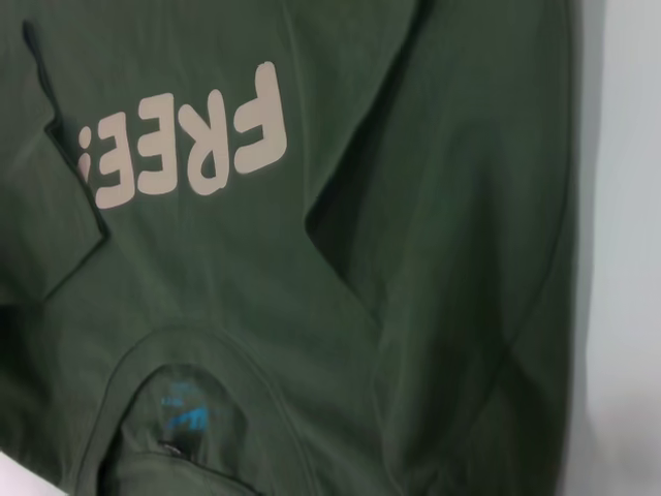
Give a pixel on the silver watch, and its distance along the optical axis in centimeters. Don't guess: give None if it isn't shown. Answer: None
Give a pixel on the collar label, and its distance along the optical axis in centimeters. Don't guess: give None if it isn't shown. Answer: 187,414, 32.4cm
